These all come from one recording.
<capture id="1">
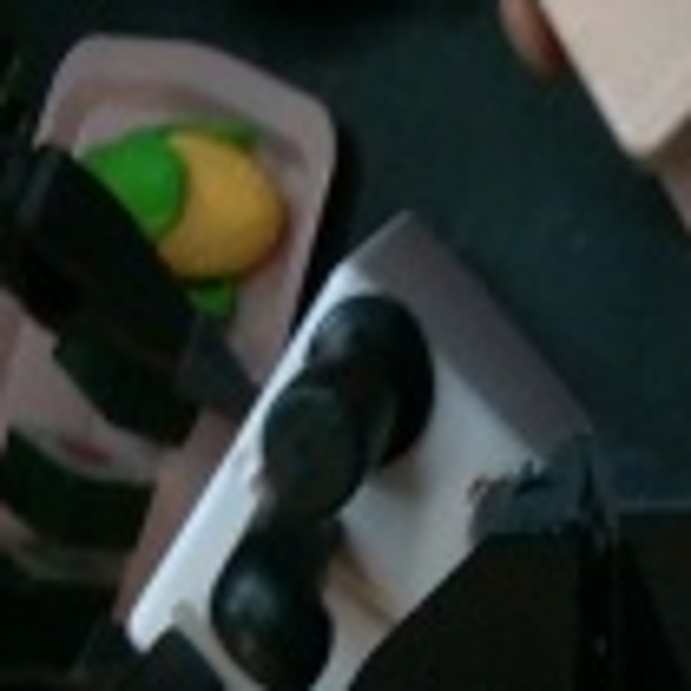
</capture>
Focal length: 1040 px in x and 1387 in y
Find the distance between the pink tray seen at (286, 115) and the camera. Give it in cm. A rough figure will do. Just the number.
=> 39
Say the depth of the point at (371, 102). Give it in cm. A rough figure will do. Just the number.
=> 39
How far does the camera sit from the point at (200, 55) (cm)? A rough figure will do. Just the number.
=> 42
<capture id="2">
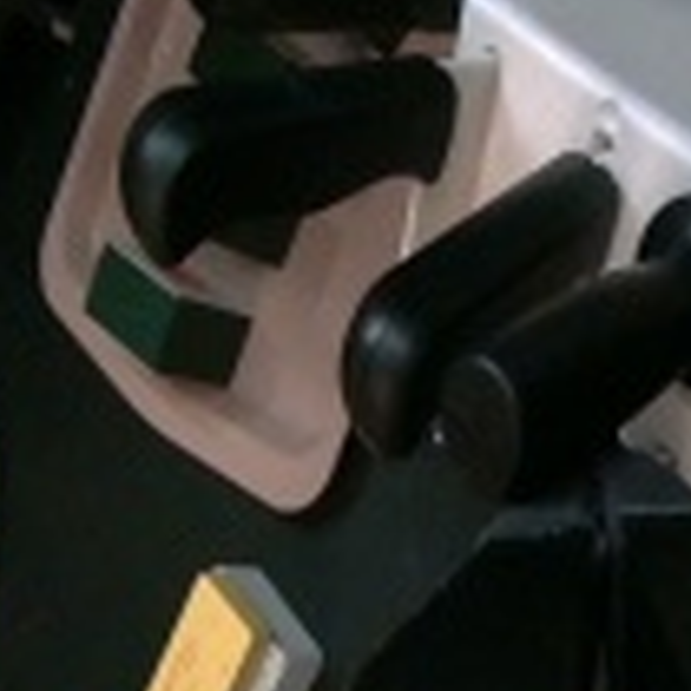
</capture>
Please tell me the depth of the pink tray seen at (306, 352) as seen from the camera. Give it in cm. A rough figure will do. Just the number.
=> 38
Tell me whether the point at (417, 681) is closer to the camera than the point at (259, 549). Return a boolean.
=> true
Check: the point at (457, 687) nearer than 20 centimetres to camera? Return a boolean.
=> true
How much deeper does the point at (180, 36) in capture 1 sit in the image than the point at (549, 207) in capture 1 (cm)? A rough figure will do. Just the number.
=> 12
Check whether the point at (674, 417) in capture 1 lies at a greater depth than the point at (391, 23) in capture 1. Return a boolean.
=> false
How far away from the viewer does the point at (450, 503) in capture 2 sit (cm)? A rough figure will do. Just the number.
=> 33
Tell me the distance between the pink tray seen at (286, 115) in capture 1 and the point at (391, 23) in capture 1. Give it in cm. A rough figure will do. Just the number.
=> 5
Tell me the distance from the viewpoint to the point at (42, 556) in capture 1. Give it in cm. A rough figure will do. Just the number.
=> 39
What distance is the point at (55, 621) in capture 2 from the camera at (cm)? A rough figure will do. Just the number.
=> 43
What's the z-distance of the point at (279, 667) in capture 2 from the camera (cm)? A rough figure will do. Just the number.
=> 34
